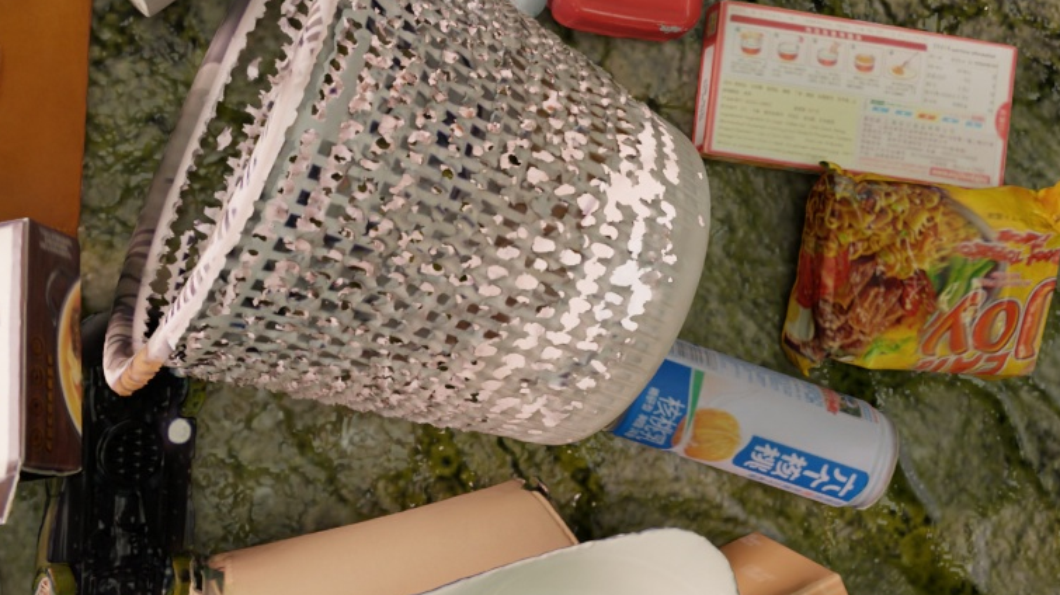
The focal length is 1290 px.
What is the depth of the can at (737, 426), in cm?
61.6
